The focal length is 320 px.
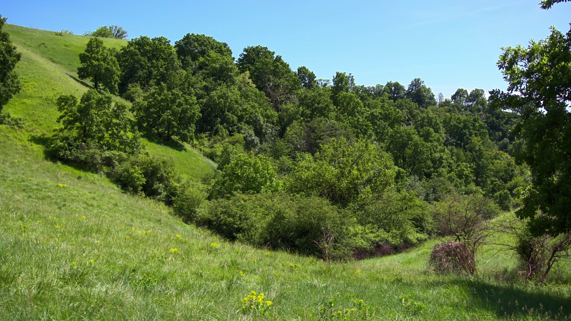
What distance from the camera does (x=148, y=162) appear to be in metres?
33.2

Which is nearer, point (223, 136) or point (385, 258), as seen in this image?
point (385, 258)

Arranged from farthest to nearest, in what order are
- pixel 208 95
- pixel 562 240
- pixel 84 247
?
pixel 208 95 > pixel 562 240 > pixel 84 247

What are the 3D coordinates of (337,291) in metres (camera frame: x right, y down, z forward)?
(0.89, 2.24, 5.52)

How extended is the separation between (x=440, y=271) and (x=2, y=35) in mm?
38034

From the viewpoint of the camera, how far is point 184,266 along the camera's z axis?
5957 millimetres

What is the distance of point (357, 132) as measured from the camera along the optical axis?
63531 millimetres

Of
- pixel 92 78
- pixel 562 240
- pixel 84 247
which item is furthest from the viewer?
pixel 92 78

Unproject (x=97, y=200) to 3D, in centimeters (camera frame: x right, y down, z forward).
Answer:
(-1191, 252, 2042)

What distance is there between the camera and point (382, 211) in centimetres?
2598

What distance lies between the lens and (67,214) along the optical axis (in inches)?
451

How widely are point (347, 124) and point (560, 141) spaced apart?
5602cm

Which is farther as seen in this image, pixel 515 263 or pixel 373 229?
pixel 373 229

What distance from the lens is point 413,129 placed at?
66.8m

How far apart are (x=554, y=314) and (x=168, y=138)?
44509 millimetres

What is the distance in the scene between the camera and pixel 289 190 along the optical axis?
28766 mm

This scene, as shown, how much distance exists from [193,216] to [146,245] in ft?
70.1

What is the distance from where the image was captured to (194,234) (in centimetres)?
1591

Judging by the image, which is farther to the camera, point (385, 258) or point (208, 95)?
point (208, 95)

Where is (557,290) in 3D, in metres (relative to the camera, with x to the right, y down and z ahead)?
(6.43, 3.08, 7.64)

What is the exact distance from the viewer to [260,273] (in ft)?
20.9

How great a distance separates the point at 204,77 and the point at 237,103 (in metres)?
13.5

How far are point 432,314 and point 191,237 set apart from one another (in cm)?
830
